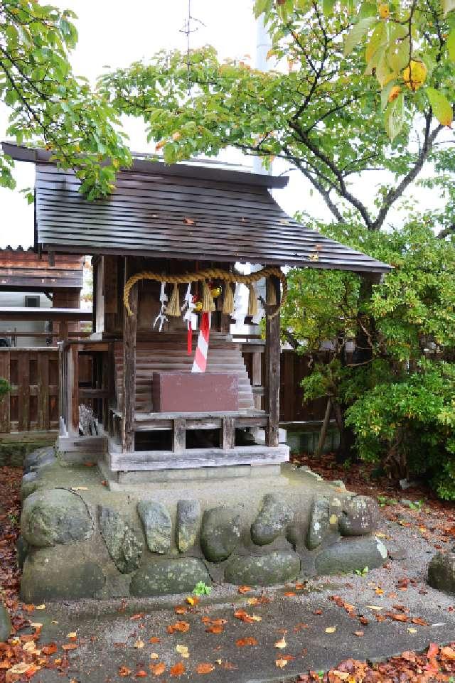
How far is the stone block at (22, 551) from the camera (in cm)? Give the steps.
Edge pixels: (20, 534), (20, 568)
Real size ≈ 37.5 cm
Size in the image = 568 - 534 = 34 px
Focal length ≈ 530 px
Depth = focal length * real size / size in the image = 530 * 37.5 / 34 = 584.6 cm
